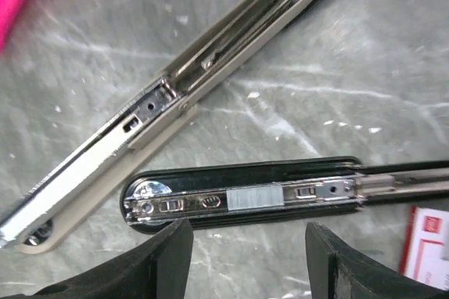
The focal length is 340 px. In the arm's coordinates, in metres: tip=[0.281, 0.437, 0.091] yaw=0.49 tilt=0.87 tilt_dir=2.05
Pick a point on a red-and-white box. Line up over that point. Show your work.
Red-and-white box: at (441, 230)
Spot straight below the gripper: (252, 215)
Error right in the image ≈ 0.120 m
Error up in the image ≈ -0.011 m
Image right, in the arm's axes = (cos(yaw), sin(yaw)) = (cos(0.49), sin(0.49)) = (0.882, 0.471)
Image up, in the arm's axes = (-sin(yaw), cos(yaw)) = (-0.471, 0.882)
Move = error right · image right + error up · image up = 0.120 · (0.882, 0.471) + (-0.011) · (-0.471, 0.882) = (0.111, 0.047) m
Target = tip + move = (0.281, 0.437) + (0.111, 0.047) = (0.392, 0.484) m
Distance to move = √(0.111² + 0.047²) = 0.121 m
Already lined up (within 0.02 m)? 0.121 ≥ 0.02, so no
